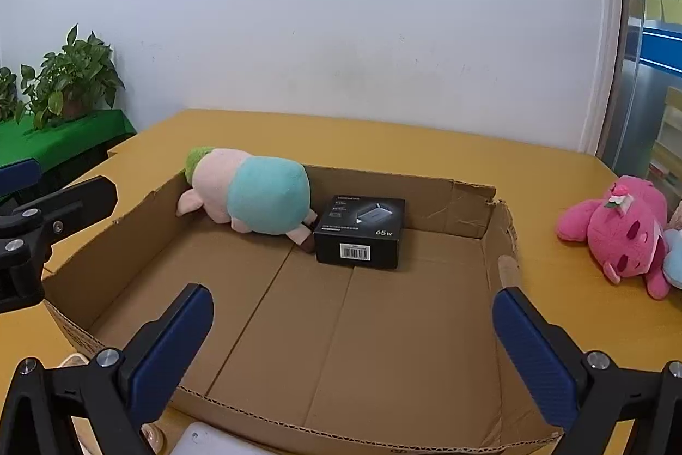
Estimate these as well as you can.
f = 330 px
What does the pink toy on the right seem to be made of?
Soft plush fabric.
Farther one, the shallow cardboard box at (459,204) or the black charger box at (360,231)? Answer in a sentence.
Comparing the shallow cardboard box at (459,204) with the black charger box at (360,231), the object at greater depth is the shallow cardboard box.
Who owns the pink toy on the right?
I can't tell from the photo.
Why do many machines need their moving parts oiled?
Oil reduces friction and wear between parts that rub together.
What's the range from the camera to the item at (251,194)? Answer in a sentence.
Seen from the camera, the item at (251,194) lies at a depth of 15.2 in.
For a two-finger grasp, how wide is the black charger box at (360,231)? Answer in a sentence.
Edge to edge, the black charger box at (360,231) spans 3.9 in.
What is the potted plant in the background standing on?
It is standing on a surface with a green covering.
